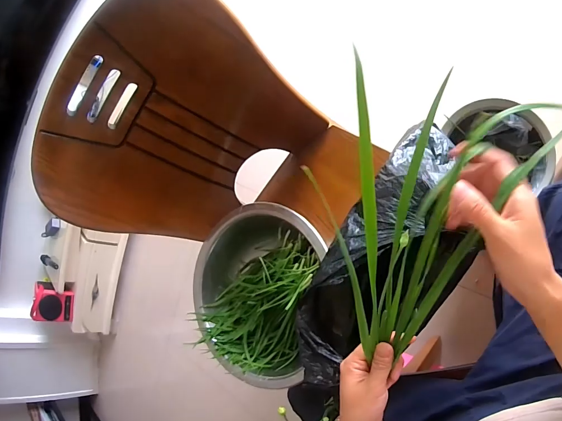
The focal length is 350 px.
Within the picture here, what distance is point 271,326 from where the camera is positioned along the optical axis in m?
0.607

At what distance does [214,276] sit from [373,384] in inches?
20.23

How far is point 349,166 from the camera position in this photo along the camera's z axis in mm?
659

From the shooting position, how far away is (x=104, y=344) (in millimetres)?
2119

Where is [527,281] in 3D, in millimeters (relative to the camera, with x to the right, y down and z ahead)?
(176, 56, 202)

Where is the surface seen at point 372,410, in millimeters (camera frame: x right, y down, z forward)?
(78, 200, 293)

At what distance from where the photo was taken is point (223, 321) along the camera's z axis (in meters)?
0.684

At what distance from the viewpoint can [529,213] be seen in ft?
0.678

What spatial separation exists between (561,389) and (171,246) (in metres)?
1.609

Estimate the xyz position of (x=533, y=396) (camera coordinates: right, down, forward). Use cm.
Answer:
(28.9, 24.2, 29.4)

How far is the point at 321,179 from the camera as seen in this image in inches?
26.53

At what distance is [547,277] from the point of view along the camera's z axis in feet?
0.642

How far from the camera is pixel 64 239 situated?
5.095ft

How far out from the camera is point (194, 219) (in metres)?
0.662
